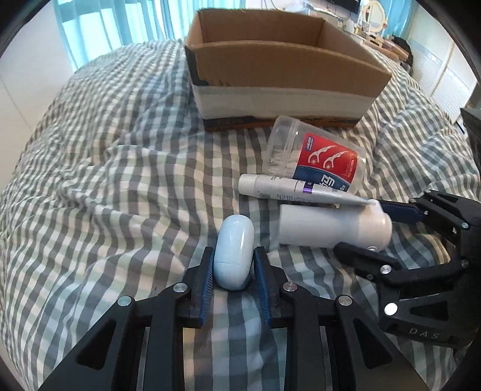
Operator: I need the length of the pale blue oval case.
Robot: 4.8 centimeters
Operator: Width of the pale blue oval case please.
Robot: 2.2 centimeters
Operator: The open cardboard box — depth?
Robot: 12.5 centimeters
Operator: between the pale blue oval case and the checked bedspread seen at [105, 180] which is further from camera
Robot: the checked bedspread
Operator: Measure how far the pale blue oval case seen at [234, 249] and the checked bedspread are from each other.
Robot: 14.4 centimeters
